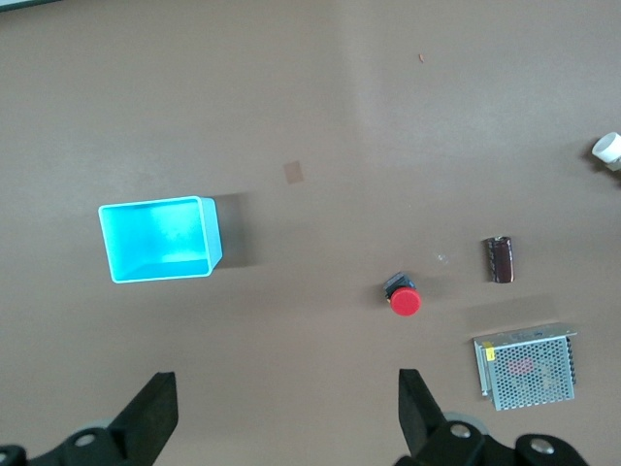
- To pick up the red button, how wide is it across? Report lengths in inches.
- Approximately 1.5 inches
